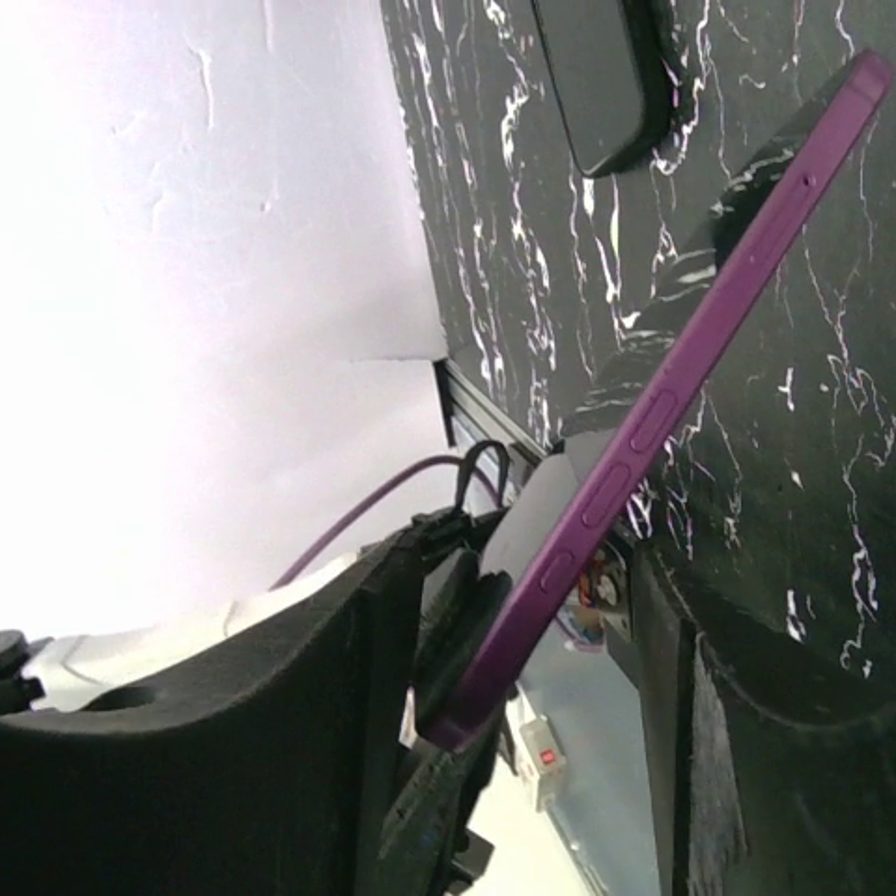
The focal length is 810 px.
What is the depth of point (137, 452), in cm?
70.8
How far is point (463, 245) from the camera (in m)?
0.612
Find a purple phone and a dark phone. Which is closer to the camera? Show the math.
Purple phone: at (605, 493), depth ≈ 13.0 cm
Dark phone: at (600, 38), depth ≈ 31.4 cm
Comparison: 13.0 < 31.4
Answer: purple phone
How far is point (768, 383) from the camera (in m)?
0.299
